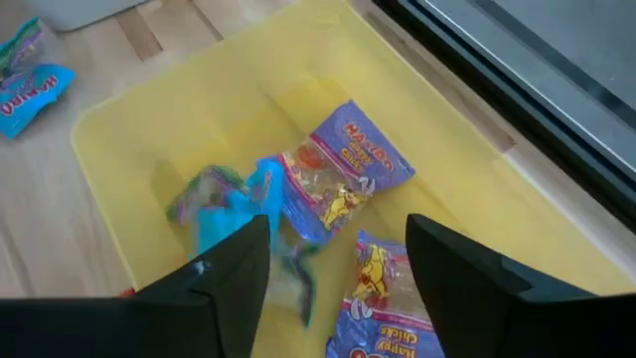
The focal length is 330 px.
**Must the jaws be moved left so they line up with the yellow plastic bin located at <118, 149>?**
Yep.

**Must the jaws be moved left so they line up with the blurred blue packet located at <229, 215>?**
Yep.

**how far till the fingertips are even with the blurred blue packet located at <229, 215>
Use a full sentence.**
The blurred blue packet located at <229, 215> lies ahead of the gripper tips, along the gripper axis, by 0.078 m.

